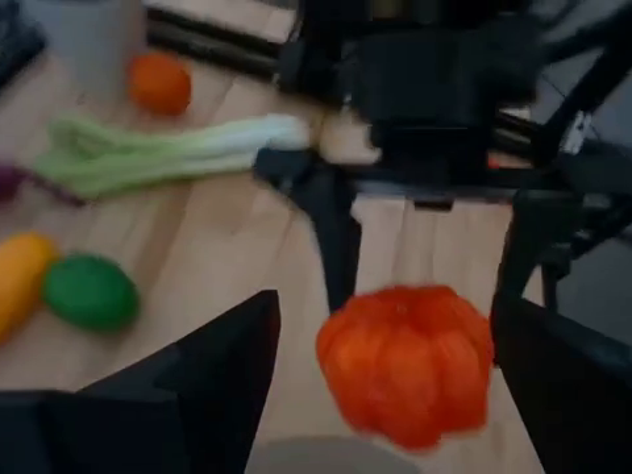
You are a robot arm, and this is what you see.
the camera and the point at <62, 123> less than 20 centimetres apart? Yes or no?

no

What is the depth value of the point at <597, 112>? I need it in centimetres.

55.4 centimetres

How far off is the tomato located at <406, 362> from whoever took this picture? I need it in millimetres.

164 millimetres

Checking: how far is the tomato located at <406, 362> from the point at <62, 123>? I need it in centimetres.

51.0 centimetres

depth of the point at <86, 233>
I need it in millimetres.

478 millimetres

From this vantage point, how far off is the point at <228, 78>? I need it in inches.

25.1 inches

